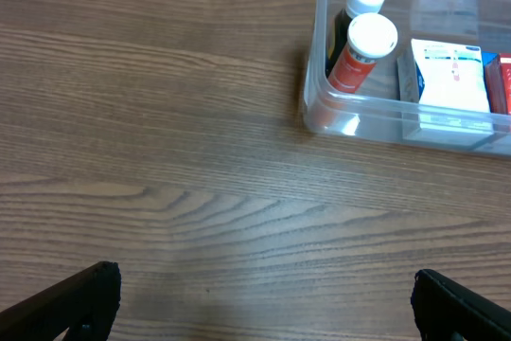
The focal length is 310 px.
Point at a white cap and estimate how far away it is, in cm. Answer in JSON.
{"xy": [372, 29], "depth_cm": 20.8}
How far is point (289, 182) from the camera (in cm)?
32.1
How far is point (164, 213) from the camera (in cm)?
29.9
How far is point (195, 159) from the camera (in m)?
0.32
